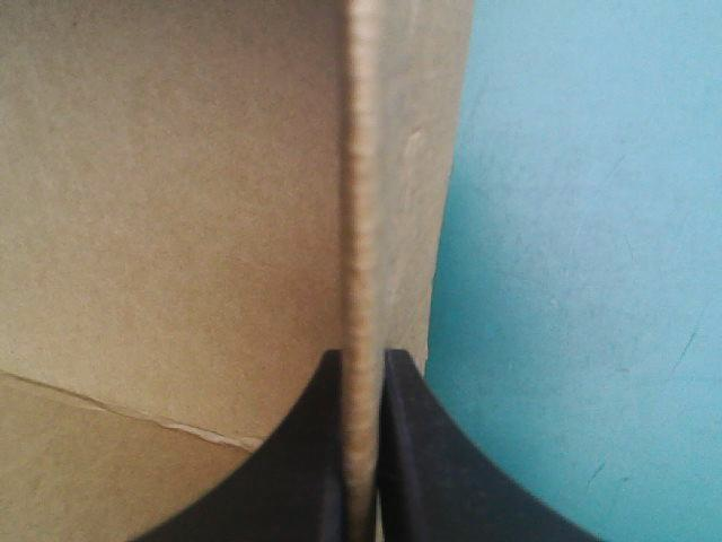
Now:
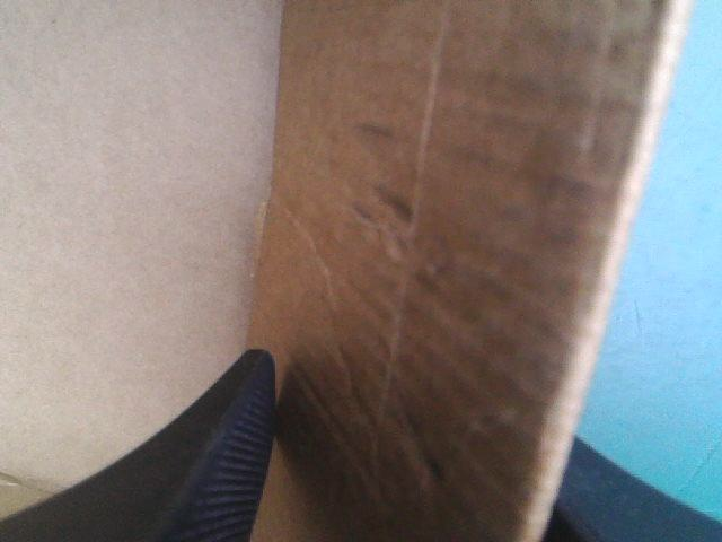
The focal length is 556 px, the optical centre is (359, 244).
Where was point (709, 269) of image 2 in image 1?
[687, 215]
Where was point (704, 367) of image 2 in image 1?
[695, 280]
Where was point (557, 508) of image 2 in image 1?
on the gripper
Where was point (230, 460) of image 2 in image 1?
on the gripper
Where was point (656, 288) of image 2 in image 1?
[654, 228]
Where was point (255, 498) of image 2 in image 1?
on the gripper
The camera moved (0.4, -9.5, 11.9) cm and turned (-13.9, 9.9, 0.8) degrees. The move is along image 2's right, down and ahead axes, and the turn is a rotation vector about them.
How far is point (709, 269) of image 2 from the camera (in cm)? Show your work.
Match in image 1: (687, 215)
Lens distortion: small
Without the rotation = (687, 215) rotated by (13.9, -9.9, -0.8) degrees = (577, 79)
Disparity in y = 79 − 269 = -190 px
Pixels from centre = 79 − 244 = -165 px
Depth = (focal length × move down − pixels from centre × move ahead) ÷ disparity = (556 × (-9.5) − (-165) × 11.9) ÷ (-190) = (-5282 − (-1963.5)) ÷ (-190) = -3318.5 ÷ (-190) = 17.5 cm
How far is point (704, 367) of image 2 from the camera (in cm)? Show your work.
Match in image 1: (695, 280)
Lens distortion: small
Without the rotation = (695, 280) rotated by (13.9, -9.9, -0.8) degrees = (578, 143)
Disparity in y = 143 − 367 = -224 px
Pixels from centre = 143 − 244 = -101 px
Depth = (focal length × move down − pixels from centre × move ahead) ÷ disparity = (556 × (-9.5) − (-101) × 11.9) ÷ (-224) = (-5282 − (-1201.9)) ÷ (-224) = -4080.1 ÷ (-224) = 18.2 cm
